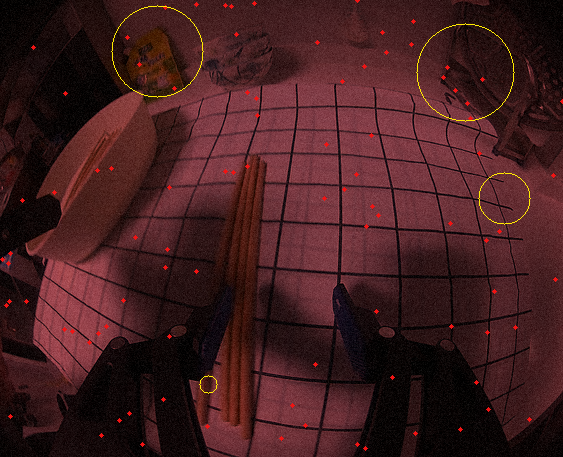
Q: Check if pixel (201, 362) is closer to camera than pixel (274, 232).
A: Yes.
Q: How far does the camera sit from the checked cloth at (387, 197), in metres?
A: 0.169
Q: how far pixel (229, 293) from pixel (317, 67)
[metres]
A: 0.397
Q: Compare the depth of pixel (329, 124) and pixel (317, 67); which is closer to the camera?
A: pixel (329, 124)
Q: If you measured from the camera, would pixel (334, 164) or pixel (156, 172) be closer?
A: pixel (334, 164)
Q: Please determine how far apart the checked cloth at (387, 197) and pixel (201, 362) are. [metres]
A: 0.178
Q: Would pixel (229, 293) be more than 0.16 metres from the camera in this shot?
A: No.
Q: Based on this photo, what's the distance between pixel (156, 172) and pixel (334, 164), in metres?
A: 0.209
